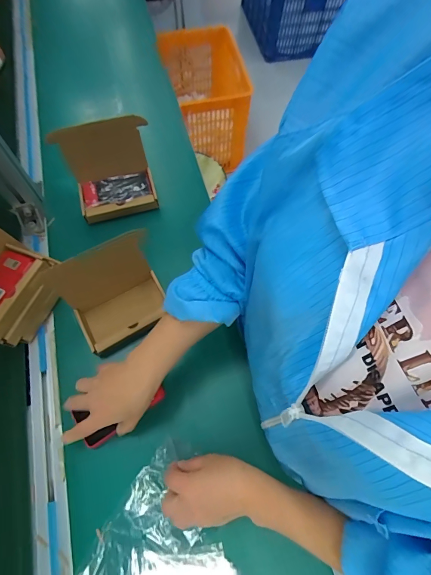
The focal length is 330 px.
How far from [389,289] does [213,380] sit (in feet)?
1.094

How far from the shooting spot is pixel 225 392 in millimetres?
459

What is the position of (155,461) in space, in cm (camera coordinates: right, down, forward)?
(-7.9, 23.0, 43.3)

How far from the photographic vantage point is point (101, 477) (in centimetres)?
43.4

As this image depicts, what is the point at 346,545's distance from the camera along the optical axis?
0.913 ft

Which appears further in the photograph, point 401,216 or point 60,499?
point 60,499

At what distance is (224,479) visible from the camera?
35.8 centimetres

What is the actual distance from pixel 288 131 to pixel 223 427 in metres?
0.372

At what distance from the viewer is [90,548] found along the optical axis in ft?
1.322

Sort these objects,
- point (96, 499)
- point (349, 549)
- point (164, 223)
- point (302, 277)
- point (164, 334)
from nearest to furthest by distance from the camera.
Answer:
point (302, 277) → point (349, 549) → point (164, 334) → point (96, 499) → point (164, 223)

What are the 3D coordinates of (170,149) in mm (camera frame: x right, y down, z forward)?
(-81, -251, 594)

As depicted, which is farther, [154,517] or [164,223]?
[164,223]

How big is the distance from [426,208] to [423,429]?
3.95 inches

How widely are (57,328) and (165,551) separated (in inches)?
13.67

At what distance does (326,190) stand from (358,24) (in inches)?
3.84

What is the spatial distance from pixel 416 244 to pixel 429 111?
0.216ft

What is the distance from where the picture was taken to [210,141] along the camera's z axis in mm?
1652

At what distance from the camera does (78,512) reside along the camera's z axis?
42.0 cm

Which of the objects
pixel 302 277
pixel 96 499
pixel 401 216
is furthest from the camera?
pixel 96 499

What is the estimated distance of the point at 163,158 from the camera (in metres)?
0.601

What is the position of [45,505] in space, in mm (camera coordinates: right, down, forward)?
(-224, 288, 432)

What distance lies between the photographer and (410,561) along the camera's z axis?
9.21 inches

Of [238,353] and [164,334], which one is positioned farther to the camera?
[238,353]
